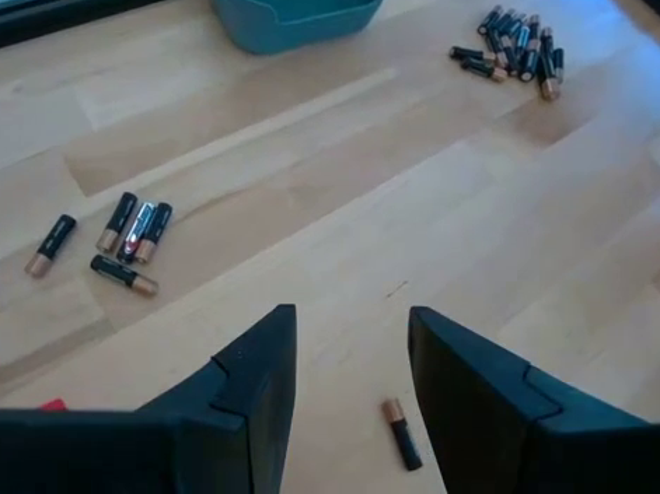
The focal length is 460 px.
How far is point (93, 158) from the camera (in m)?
0.319
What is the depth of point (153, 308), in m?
0.288
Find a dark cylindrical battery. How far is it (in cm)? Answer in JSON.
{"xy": [122, 212], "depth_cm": 29.9}
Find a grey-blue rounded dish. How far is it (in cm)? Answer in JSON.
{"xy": [275, 20], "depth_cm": 34.1}
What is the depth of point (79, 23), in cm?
35.9
